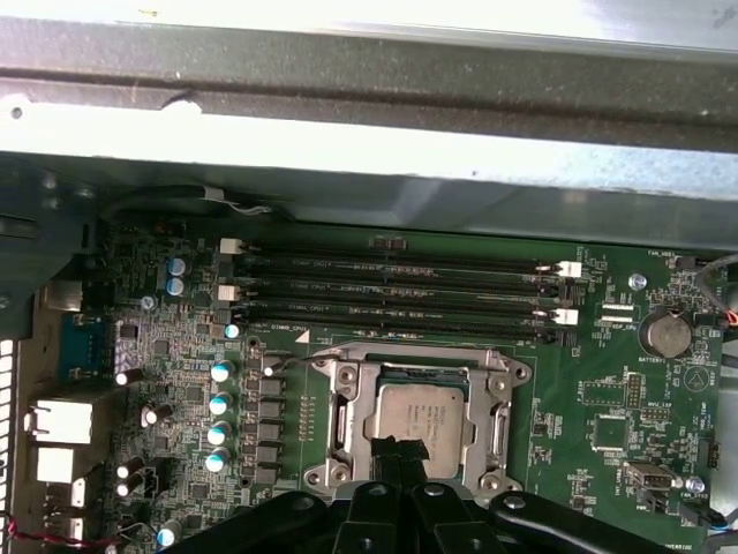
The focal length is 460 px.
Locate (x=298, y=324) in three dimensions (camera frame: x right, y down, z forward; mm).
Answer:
(-33, 19, 213)

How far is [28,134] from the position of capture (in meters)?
0.063

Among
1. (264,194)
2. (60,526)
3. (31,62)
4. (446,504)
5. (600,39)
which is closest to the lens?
(31,62)

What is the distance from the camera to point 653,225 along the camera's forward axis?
0.518 ft

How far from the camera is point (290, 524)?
0.098 m

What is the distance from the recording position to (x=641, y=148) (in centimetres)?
6.4

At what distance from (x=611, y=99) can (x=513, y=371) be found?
0.168 meters

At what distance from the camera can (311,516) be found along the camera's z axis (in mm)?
102

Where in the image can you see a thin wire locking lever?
(290, 361)

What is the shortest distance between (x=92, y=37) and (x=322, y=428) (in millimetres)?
184

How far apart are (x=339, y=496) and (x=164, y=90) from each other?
0.095m

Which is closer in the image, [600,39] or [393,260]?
[393,260]

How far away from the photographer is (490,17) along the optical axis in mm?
232

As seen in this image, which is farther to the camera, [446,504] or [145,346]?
[145,346]

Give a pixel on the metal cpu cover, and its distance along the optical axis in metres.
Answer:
(498, 406), 0.209 metres

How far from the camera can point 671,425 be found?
0.215 meters

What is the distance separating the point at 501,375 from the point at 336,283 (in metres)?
0.087

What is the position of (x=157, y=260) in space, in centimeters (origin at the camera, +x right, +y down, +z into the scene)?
(-9.9, -1.1, 21.2)

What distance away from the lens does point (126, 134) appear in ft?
0.208
